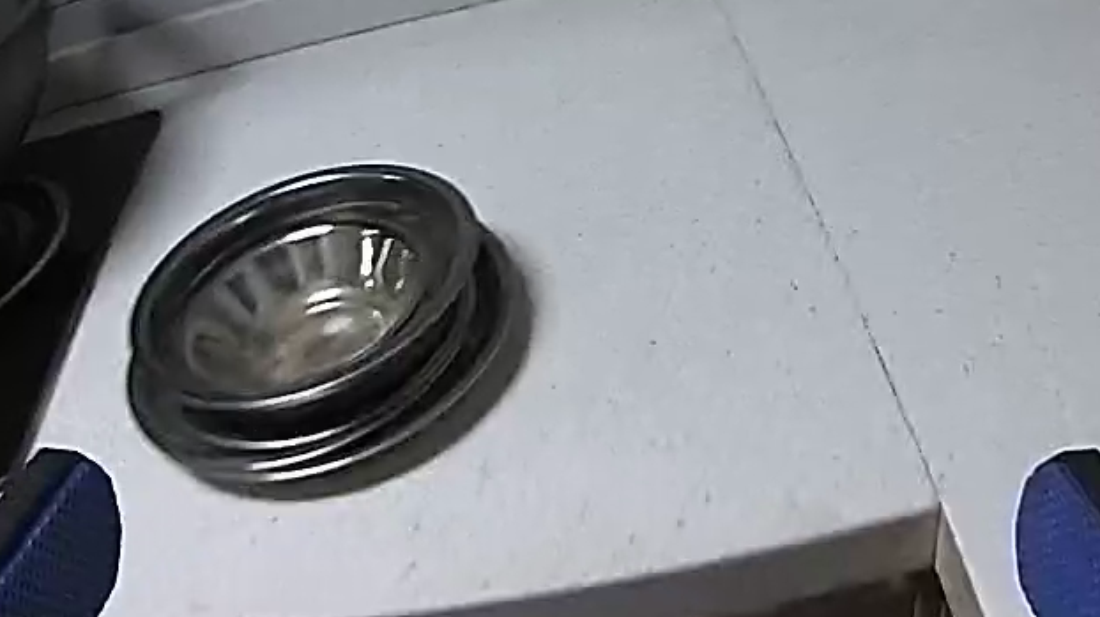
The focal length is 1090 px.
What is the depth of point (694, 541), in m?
0.407
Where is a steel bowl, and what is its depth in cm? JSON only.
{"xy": [319, 289], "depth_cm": 55.5}
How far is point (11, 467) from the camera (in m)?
0.511
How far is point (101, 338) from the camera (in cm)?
59.5
